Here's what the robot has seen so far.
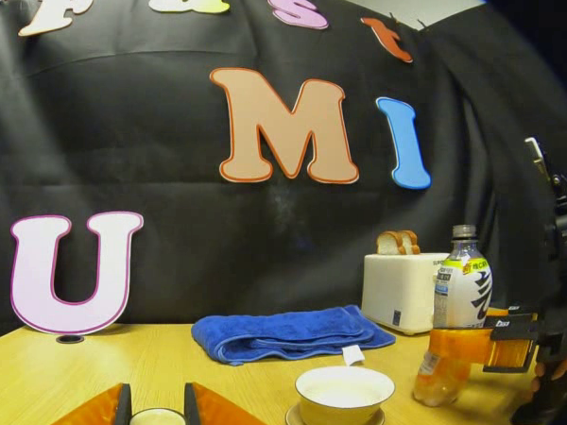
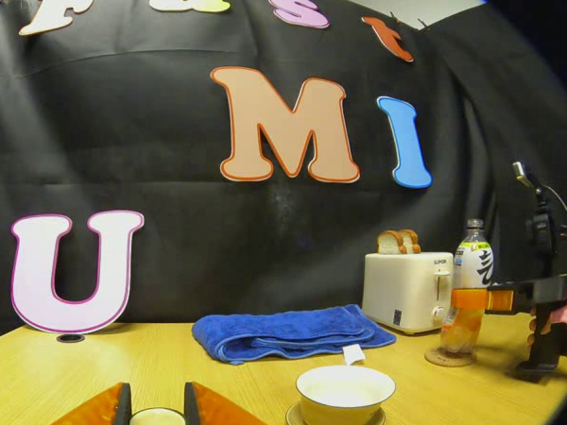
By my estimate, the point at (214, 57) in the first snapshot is 26.1 in from the camera.
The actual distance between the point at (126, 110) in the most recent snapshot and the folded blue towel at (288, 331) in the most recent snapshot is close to 23.6 in.
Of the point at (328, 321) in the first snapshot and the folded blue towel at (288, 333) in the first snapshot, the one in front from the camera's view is the folded blue towel at (288, 333) in the first snapshot.
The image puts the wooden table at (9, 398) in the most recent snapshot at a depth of 5.8 in.
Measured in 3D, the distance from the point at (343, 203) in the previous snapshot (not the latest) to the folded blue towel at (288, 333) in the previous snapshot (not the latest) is 14.8 in.
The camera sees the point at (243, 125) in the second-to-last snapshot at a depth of 25.2 in.
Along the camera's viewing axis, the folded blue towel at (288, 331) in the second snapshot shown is 18.3 in out.
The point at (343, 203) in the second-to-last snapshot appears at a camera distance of 28.3 in.
